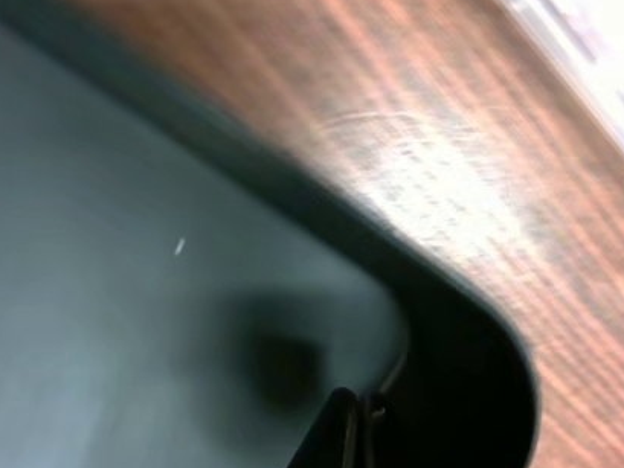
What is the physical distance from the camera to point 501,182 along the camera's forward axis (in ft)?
0.37

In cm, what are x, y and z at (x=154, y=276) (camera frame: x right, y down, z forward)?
(-3.4, 0.9, 11.0)

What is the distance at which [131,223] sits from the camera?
10.8 cm

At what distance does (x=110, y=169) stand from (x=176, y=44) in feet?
0.10

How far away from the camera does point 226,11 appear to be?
0.10 m

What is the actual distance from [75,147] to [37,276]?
2.8cm

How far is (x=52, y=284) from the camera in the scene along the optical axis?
10.9cm

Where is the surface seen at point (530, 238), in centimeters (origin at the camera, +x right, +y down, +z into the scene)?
(5.3, 0.1, 11.5)

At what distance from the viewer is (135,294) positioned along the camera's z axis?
0.11 m

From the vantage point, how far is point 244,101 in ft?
0.35

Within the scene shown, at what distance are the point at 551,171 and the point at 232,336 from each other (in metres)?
0.08

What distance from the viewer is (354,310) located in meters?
0.11

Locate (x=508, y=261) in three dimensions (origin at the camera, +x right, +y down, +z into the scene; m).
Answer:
(0.047, 0.007, 0.115)

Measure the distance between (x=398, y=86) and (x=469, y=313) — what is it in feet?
0.18

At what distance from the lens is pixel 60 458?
0.374 ft

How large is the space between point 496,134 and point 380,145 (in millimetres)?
28

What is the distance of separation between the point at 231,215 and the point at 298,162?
19mm

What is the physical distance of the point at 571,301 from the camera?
0.387 feet
